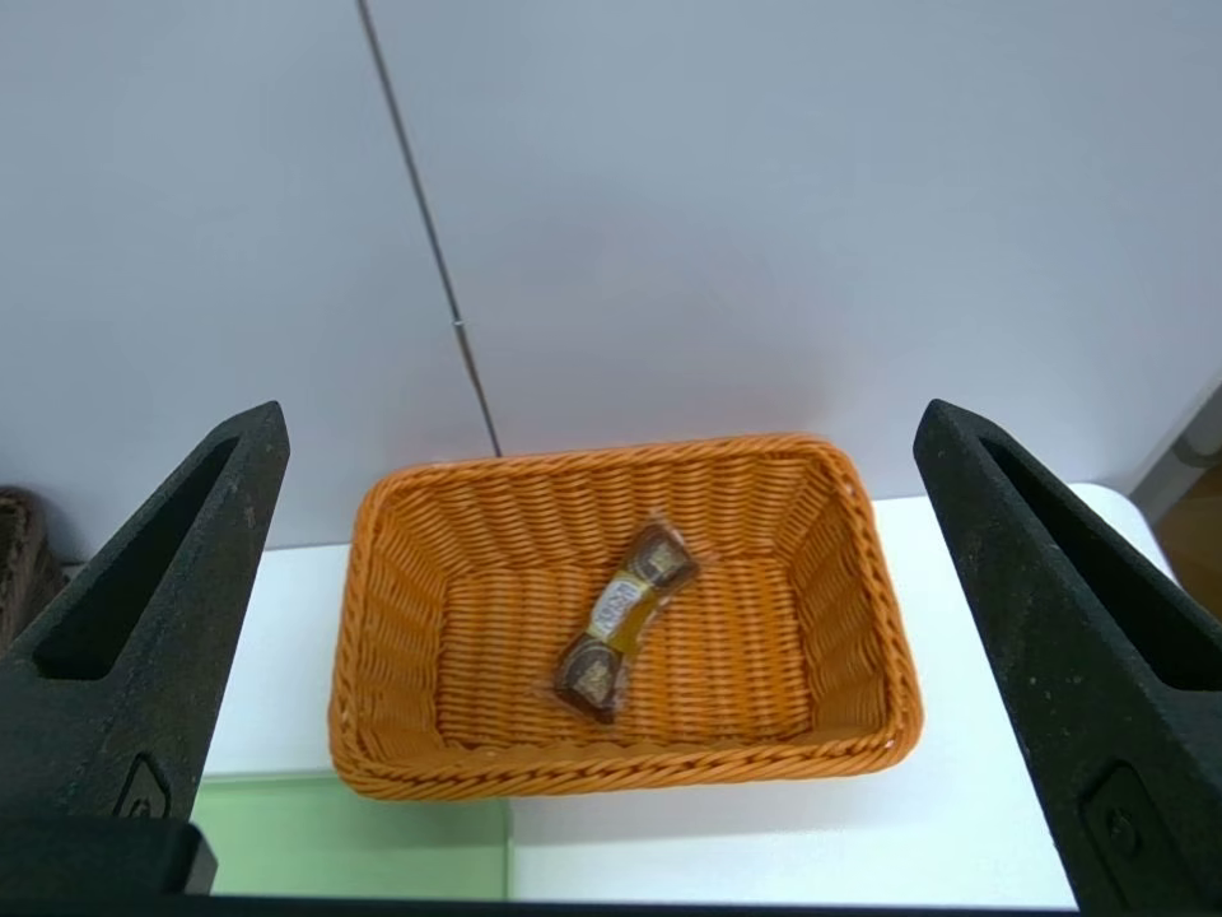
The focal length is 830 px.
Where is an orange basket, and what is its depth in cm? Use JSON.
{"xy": [623, 772], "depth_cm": 39.3}
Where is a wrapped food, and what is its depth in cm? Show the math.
Pixel: (626, 619)
Endpoints: (577, 707), (675, 530)
Size in the image = √((675 − 577)² + (707 − 530)²) = 202 px
True size ≈ 11.9 cm
Distance = focal length × true size ÷ size in the image = 830 × 11.9 ÷ 202 = 48.9 cm
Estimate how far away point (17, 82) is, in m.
0.323
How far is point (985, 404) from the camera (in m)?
0.482
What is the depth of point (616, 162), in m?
0.353
